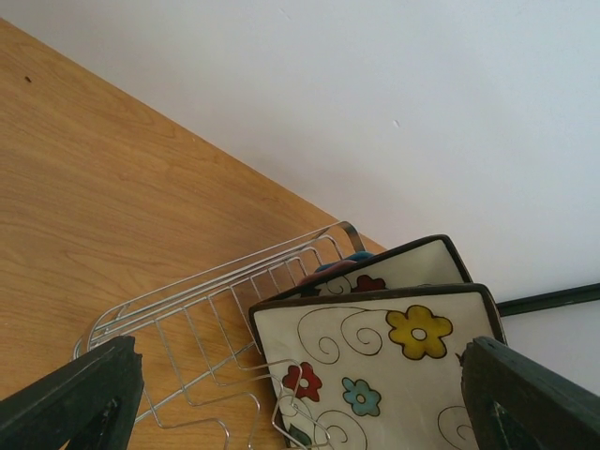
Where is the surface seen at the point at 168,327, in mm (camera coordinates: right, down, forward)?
(-121, 96, 345)

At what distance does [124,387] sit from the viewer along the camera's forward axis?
0.086 m

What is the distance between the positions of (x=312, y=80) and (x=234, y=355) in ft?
0.983

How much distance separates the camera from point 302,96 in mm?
397

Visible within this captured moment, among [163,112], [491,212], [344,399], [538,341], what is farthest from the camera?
[538,341]

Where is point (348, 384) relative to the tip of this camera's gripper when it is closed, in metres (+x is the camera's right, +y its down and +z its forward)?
(0.043, 0.103, 0.222)

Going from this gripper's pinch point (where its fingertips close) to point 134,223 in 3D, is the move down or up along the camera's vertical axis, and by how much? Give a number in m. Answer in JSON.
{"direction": "up", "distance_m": 0.037}

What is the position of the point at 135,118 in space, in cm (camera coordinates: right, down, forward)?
(-17.7, -11.8, 40.0)

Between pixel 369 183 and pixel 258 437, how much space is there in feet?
1.136

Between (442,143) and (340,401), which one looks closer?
(340,401)

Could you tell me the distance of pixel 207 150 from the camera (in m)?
0.461

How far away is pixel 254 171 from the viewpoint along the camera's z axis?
20.09 inches

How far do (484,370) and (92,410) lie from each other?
85 mm

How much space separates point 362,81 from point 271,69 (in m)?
0.094

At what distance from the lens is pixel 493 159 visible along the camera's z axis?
0.471 metres

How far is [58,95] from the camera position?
13.65 inches

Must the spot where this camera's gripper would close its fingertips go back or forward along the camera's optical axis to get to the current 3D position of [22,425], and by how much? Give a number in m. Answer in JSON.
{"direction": "back", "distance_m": 0.039}

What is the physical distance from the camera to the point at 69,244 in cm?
30.9

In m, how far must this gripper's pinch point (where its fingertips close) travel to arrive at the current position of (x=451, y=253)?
0.249

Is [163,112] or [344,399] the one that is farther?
[163,112]

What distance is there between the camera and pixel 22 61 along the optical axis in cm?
33.3

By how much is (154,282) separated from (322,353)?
0.566 ft

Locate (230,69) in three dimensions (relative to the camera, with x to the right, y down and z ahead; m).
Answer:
(-0.068, -0.160, 0.373)

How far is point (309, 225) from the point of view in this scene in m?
0.556

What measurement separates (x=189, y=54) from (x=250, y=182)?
0.590 ft

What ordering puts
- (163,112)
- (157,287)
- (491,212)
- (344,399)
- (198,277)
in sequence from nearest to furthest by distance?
1. (344,399)
2. (157,287)
3. (198,277)
4. (163,112)
5. (491,212)

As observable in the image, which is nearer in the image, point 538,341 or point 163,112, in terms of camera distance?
point 163,112
